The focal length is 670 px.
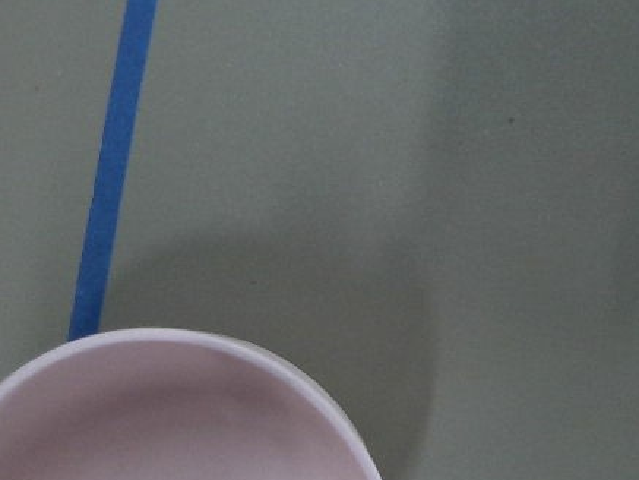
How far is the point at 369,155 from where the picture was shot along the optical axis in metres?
0.217

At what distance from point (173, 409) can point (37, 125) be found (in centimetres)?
10.5

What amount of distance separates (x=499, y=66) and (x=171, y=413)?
0.149 meters

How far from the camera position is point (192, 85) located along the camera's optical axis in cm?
22.4

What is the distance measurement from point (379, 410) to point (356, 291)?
1.55 inches

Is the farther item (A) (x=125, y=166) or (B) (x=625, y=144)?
(A) (x=125, y=166)

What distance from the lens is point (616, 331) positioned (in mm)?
209

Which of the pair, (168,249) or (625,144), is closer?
(625,144)

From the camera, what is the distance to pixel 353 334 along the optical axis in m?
0.220

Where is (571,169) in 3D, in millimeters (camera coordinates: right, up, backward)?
(79, 22, -209)

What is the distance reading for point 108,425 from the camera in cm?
20.6

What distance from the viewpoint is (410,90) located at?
214 mm

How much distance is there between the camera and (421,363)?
0.217m

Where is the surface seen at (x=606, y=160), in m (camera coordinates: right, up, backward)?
(0.090, 0.025, -0.207)

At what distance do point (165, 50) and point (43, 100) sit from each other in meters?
0.045

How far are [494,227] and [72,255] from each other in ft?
0.459

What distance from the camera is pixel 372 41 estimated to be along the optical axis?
0.215m

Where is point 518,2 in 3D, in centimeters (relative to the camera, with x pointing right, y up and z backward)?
(6.3, 7.5, -20.9)

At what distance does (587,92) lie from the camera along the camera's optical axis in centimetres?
20.7

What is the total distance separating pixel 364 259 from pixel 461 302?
0.111ft
